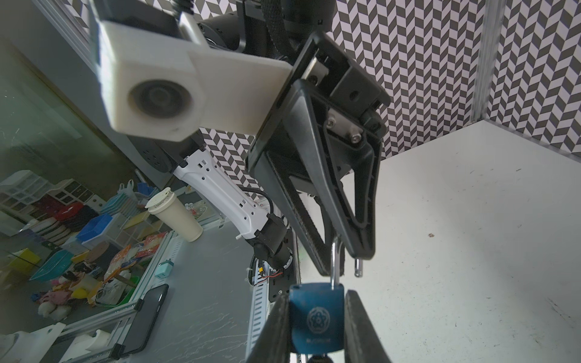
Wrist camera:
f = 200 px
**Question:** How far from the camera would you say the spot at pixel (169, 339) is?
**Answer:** About 19.9 in.

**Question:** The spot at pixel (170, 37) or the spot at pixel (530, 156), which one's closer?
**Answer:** The spot at pixel (170, 37).

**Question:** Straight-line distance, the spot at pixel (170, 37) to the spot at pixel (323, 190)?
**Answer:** About 3.4 in.

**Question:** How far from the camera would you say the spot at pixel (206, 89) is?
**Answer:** About 3.8 in.

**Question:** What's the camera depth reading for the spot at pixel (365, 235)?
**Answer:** About 4.0 in.

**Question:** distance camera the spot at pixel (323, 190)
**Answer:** About 3.9 in.

